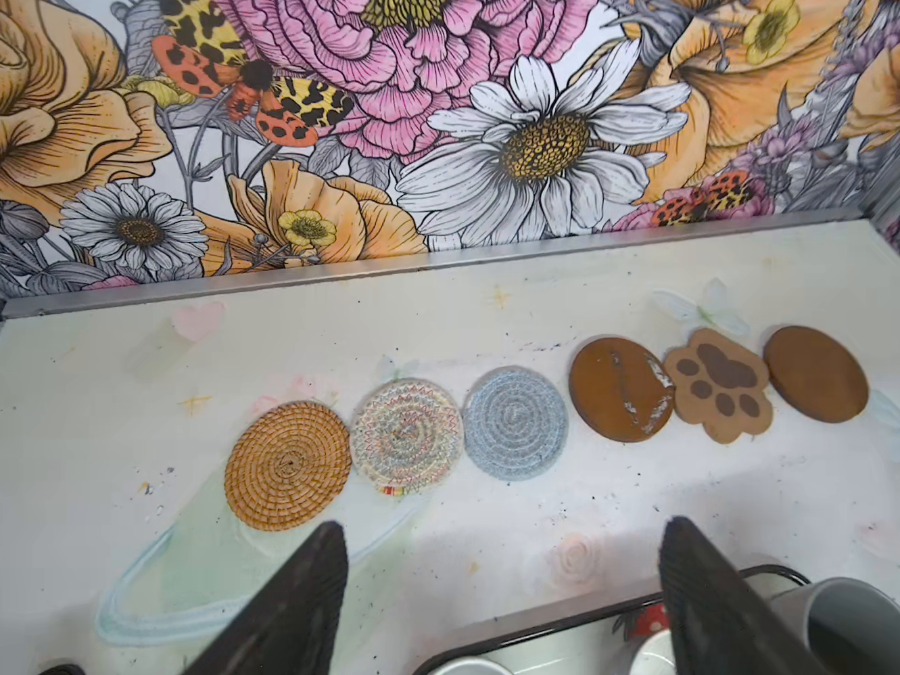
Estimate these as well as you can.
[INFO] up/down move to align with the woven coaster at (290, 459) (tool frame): down by 23 centimeters
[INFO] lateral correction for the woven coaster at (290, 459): left
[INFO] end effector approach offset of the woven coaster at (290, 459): 25 centimeters
